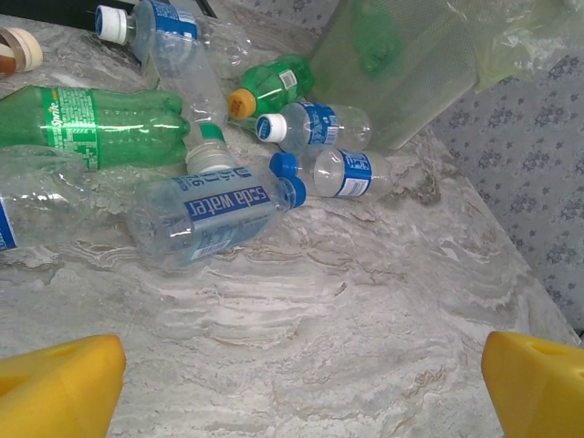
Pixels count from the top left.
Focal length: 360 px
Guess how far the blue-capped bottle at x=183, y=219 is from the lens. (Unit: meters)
0.244 meters
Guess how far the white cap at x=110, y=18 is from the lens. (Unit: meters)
0.337 meters
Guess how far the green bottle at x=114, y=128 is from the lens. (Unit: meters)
0.257 meters
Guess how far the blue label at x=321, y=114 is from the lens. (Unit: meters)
0.409 meters
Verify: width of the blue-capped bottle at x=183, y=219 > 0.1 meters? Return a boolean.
false
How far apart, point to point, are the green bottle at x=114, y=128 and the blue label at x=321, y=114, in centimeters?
22.8 centimeters
